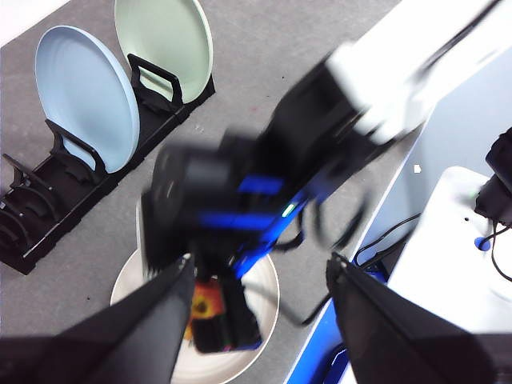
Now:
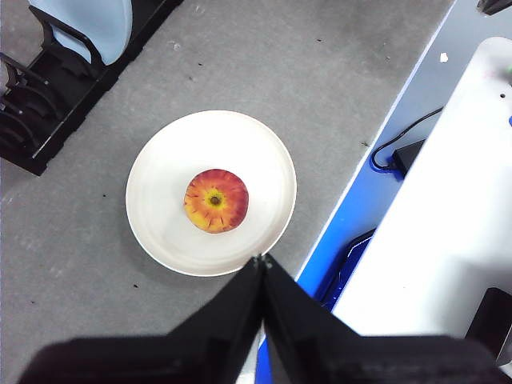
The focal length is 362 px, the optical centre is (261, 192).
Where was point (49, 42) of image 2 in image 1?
[57, 150]
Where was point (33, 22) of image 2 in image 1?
[45, 130]
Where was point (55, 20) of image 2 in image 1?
[67, 133]
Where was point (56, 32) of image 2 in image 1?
[65, 141]
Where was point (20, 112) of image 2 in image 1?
[20, 214]
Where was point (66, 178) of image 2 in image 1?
[53, 279]
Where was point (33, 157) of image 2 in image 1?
[23, 256]
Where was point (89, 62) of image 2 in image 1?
[92, 169]
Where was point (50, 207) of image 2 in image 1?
[32, 308]
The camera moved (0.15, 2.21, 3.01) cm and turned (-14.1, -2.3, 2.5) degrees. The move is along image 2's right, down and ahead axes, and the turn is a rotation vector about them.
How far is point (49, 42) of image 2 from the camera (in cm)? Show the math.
In image 1: (57, 150)
Lens distortion: small
With the camera's turn undone = (57, 150) rotated by (14.1, 2.3, -2.5) degrees = (61, 66)
Parallax in y = 66 − 42 = 24 px
Pixels from centre = 66 − 192 = -126 px
Depth = (focal length × move down − pixels from centre × move ahead) ÷ parallax = (362 × 2.21 − (-126) × 3.01) ÷ 24 = (800.02 − (-379.26)) ÷ 24 = 1179.28 ÷ 24 = 49.1 cm
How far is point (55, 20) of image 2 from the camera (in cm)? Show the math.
In image 1: (67, 133)
Lens distortion: small
With the camera's turn undone = (67, 133) rotated by (14.1, 2.3, -2.5) degrees = (68, 47)
Parallax in y = 47 − 20 = 27 px
Pixels from centre = 47 − 192 = -145 px
Depth = (focal length × move down − pixels from centre × move ahead) ÷ parallax = (362 × 2.21 − (-145) × 3.01) ÷ 27 = (800.02 − (-436.45)) ÷ 27 = 1236.47 ÷ 27 = 45.8 cm
